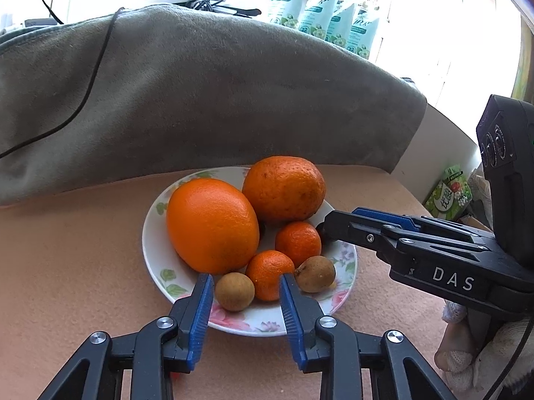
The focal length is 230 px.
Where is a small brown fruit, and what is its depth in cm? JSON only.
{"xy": [235, 291], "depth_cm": 13.5}
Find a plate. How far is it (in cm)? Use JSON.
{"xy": [156, 271], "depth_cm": 14.1}
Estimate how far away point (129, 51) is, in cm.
13.8
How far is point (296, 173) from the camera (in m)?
0.167
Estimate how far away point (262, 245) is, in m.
0.202
